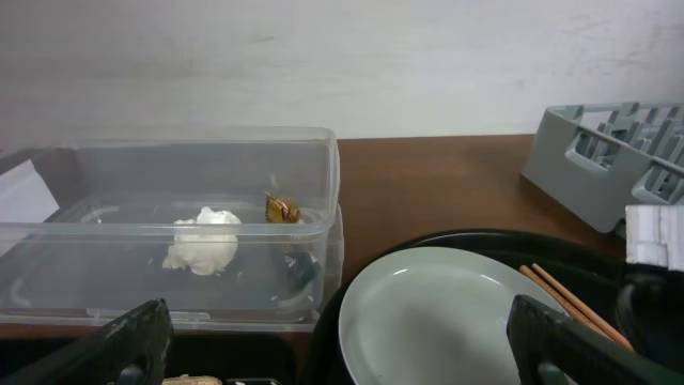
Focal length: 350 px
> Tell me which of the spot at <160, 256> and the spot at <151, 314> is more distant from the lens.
The spot at <160, 256>.
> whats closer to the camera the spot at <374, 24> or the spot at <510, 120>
The spot at <374, 24>.
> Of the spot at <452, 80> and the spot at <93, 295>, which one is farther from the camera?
The spot at <452, 80>.
